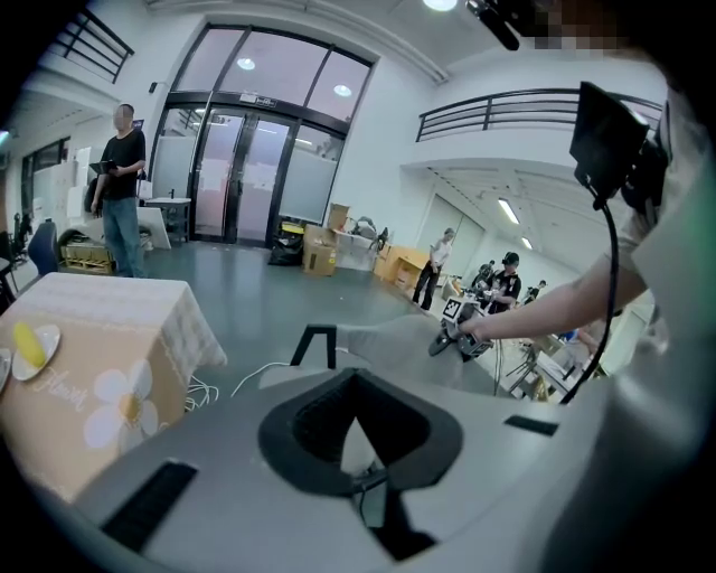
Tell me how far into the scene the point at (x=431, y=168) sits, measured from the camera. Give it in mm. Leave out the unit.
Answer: 3084
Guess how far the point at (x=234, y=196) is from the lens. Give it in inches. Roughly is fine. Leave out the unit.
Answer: 95
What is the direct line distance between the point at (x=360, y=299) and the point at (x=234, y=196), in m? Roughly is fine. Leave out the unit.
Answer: 2.84
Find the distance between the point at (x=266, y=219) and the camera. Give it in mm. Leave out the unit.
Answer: 2847
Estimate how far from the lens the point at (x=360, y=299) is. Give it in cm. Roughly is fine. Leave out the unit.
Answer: 237
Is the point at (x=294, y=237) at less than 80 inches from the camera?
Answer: no
